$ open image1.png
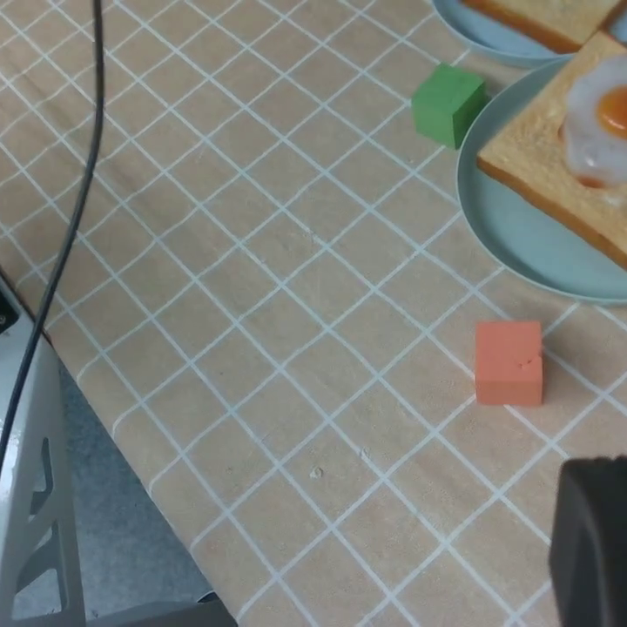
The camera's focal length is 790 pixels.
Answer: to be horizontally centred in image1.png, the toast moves left.
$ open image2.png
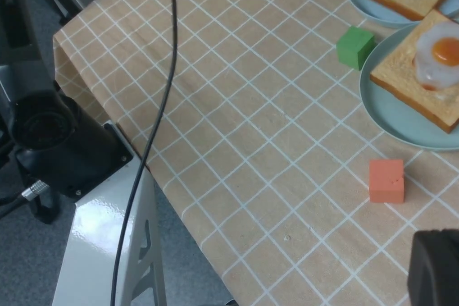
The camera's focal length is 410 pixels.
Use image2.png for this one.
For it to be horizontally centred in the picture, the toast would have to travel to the left.
